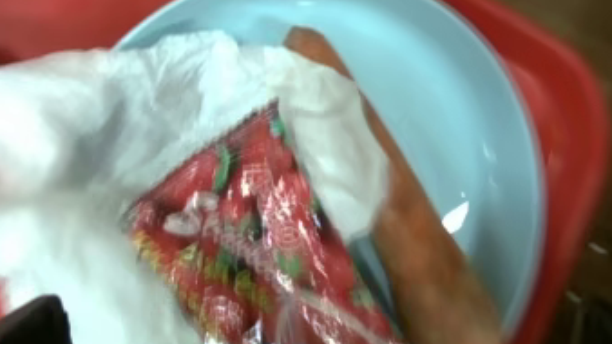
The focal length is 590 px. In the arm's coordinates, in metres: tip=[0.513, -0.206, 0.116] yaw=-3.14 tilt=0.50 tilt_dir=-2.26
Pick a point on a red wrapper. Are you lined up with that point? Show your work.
Red wrapper: at (234, 236)
Spot straight below the gripper: (227, 211)
Gap right in the picture ~ 0.002 m
Gap up in the picture ~ -0.008 m
Picture right, in the arm's axes = (cos(yaw), sin(yaw)) = (cos(-3.14), sin(-3.14)) = (-1.000, -0.002)
Picture up, in the arm's axes = (-sin(yaw), cos(yaw)) = (0.002, -1.000)
Move = gap right * picture right + gap up * picture up = 0.002 * (-1.000, -0.002) + (-0.008) * (0.002, -1.000) = (-0.002, 0.008) m
Target = tip + move = (0.513, -0.206) + (-0.002, 0.008) = (0.511, -0.198) m
Distance to move = sqrt((-0.002)**2 + 0.008**2) = 0.008 m
Lined up (within 0.02 m)? 0.008 < 0.02, so yes
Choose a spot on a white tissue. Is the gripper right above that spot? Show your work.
White tissue: at (47, 136)
Spot straight below the gripper: (227, 211)
Gap right in the picture ~ -0.048 m
Gap up in the picture ~ 0.024 m
Picture right, in the arm's axes = (cos(yaw), sin(yaw)) = (cos(-3.14), sin(-3.14)) = (-1.000, -0.002)
Picture up, in the arm's axes = (-sin(yaw), cos(yaw)) = (0.002, -1.000)
Move = gap right * picture right + gap up * picture up = -0.048 * (-1.000, -0.002) + 0.024 * (0.002, -1.000) = (0.048, -0.024) m
Target = tip + move = (0.513, -0.206) + (0.048, -0.024) = (0.561, -0.230) m
Distance to move = sqrt(0.048**2 + (-0.024)**2) = 0.054 m
Lined up (within 0.02 m)? 0.054 >= 0.02, so no
